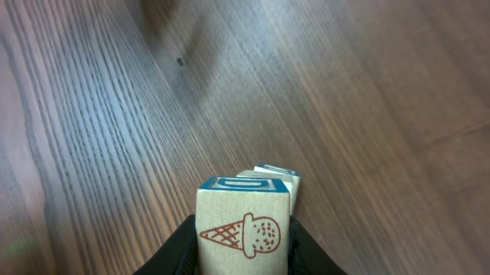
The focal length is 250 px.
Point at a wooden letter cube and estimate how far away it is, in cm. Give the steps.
Location: (242, 203)
Endpoints: (195, 226), (288, 226)
Apparent span = 288 - 195 = 93 px
Actual span: about 3.0 cm
Depth = focal length * actual span / apparent span = 250 * 3.0 / 93 = 8.1 cm
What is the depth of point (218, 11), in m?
0.202
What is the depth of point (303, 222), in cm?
18.3
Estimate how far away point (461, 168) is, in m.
0.165
